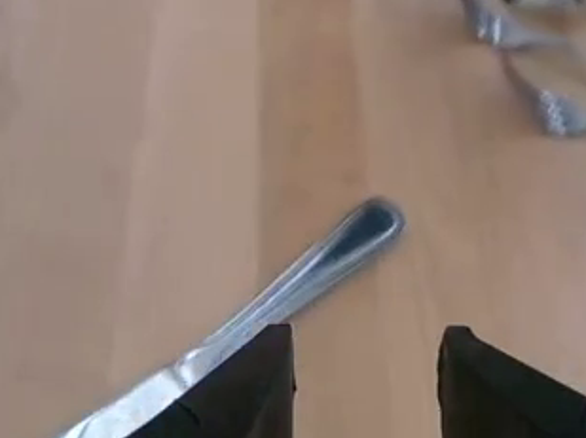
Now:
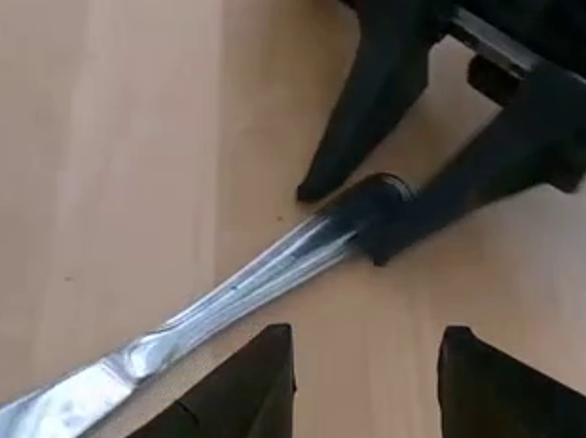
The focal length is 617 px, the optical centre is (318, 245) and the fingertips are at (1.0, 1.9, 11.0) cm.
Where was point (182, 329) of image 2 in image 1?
[221, 342]
